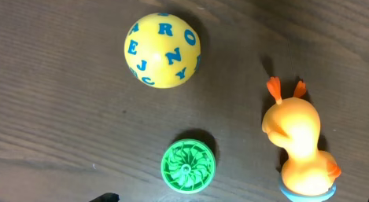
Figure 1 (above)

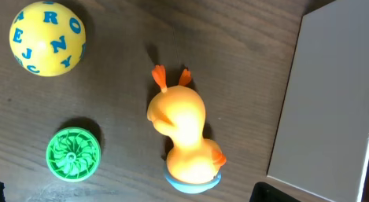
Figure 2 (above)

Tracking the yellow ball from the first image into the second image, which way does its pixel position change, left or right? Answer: left
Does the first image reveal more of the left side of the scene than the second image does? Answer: yes
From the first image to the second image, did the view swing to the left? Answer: no
